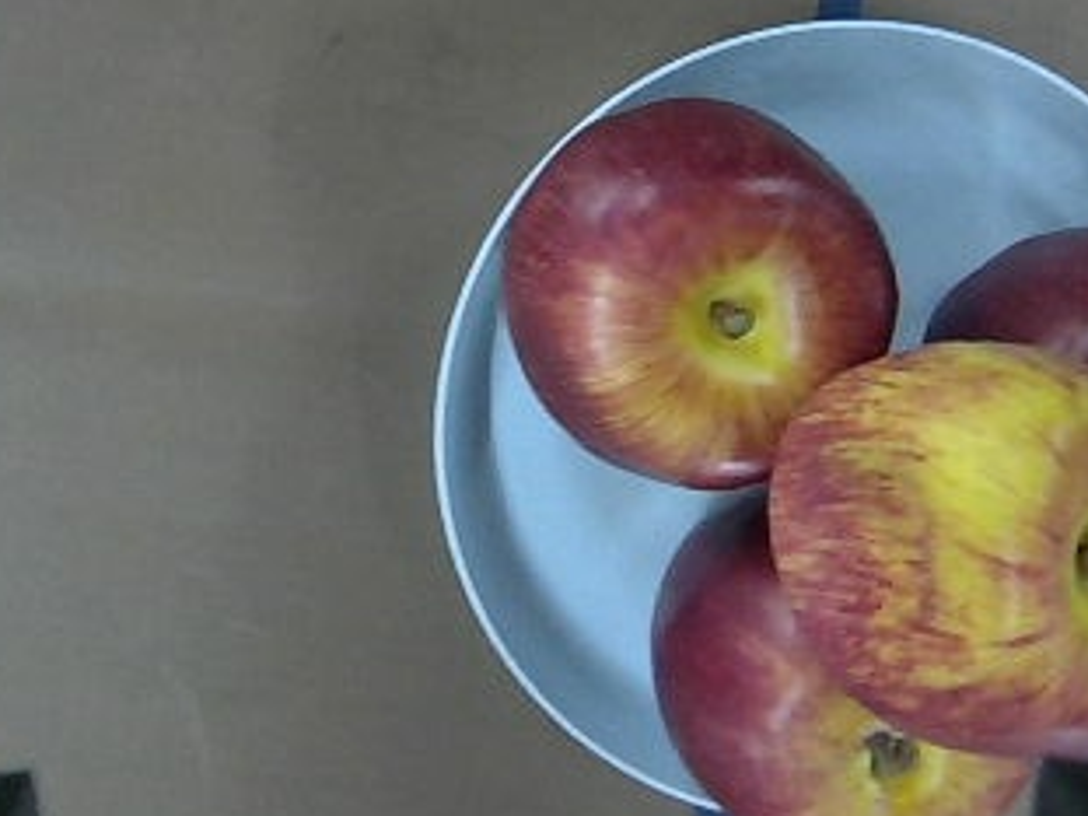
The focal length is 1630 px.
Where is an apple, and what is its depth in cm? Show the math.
Position in the image: (697, 267)
Edges: (557, 422), (812, 152)
Size in the image = √((812 − 557)² + (422 − 152)²) = 371 px
Real size ≈ 7.2 cm
Depth = focal length × real size ÷ size in the image = 1630 × 7.2 ÷ 371 = 31.6 cm
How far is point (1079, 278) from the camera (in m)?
0.321
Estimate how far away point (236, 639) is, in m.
0.380
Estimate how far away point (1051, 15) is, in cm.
37.3
